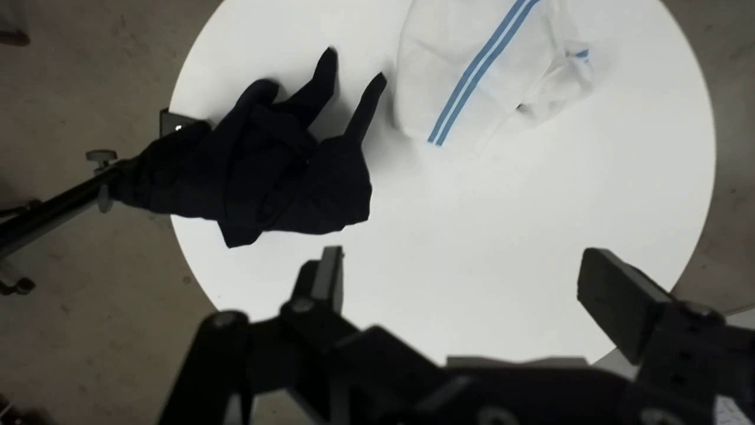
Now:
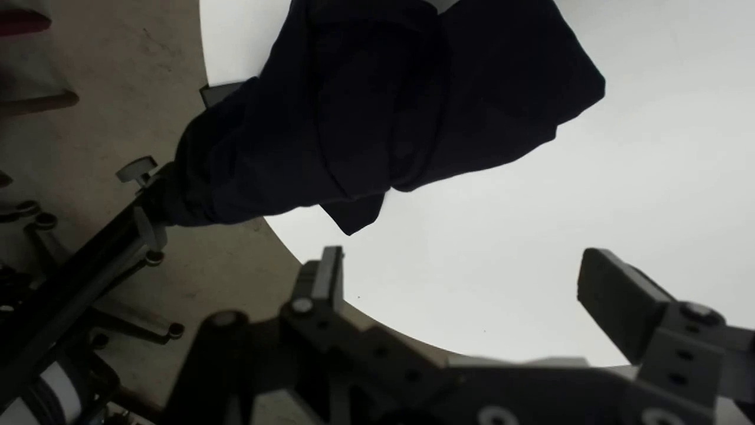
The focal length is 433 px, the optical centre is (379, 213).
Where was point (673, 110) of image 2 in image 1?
[455, 239]
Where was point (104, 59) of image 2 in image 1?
[71, 22]
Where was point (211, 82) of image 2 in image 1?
[170, 109]
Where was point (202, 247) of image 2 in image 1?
[90, 217]
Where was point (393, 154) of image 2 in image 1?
[262, 209]
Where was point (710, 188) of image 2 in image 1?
[468, 294]
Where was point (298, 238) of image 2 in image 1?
[191, 238]
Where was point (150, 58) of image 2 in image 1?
[116, 39]
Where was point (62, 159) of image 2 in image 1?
out of view
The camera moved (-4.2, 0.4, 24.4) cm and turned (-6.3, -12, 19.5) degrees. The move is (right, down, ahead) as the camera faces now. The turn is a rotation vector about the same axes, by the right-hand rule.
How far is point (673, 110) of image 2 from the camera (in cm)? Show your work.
Match in image 1: (455, 239)
Lens distortion: small
With the camera's turn undone = (455, 239) rotated by (6.3, 12, -19.5) degrees = (549, 148)
Shift in x = 549 − 673 = -124 px
Pixels from centre = 549 − 379 = 170 px
Depth = (focal length × move right − pixels from centre × move ahead) / shift = (433 × (-4.2) − 170 × 24.4) / (-124) = (-1818.6 − 4148) / (-124) = -5966.6 / (-124) = 48.1 cm
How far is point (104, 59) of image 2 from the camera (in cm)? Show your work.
Match in image 1: (71, 22)
Lens distortion: small
With the camera's turn undone = (71, 22) rotated by (6.3, 12, -19.5) degrees = (134, 84)
Shift in x = 134 − 104 = 30 px
Pixels from centre = 134 − 379 = -245 px
Depth = (focal length × move right − pixels from centre × move ahead) / shift = (433 × (-4.2) − (-245) × 24.4) / 30 = (-1818.6 − (-5978)) / 30 = 4159.4 / 30 = 138.6 cm
